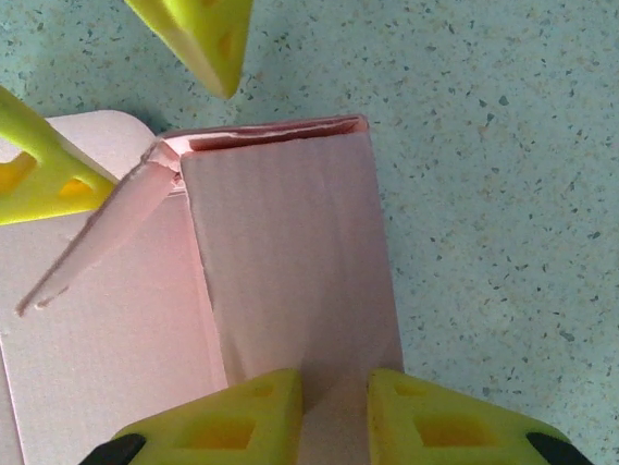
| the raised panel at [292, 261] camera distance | 8.7 centimeters |
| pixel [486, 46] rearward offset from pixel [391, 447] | 11.5 centimeters |
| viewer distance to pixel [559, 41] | 17.6 centimeters |
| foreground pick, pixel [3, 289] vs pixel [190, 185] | pixel [190, 185] |
